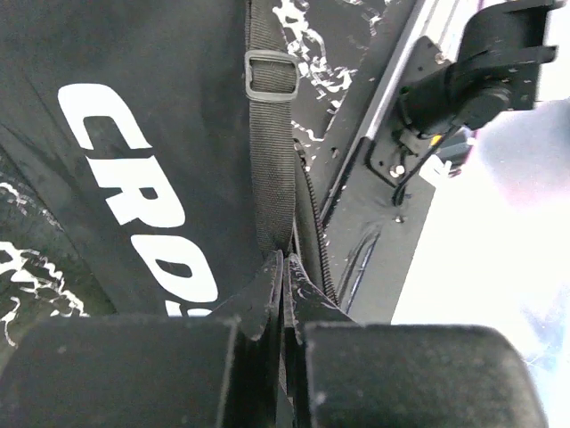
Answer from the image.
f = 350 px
### Find the real distance, not the image one, between the spot at <448, 114> and the ribbed webbing strap at <272, 169>. A rough figure will do.
It's about 28 centimetres.

### I need to know which of the ribbed webbing strap at <272, 169> and the spot at <443, 247> is farther from the camera.
Looks like the spot at <443, 247>.

### How far from the camera would you say the spot at <524, 144> is? A rough figure will do.
Depth: 52 centimetres.

### Q: distance between the spot at <443, 247> and the spot at <11, 191>? A rough figure will do.
Estimated: 43 centimetres.

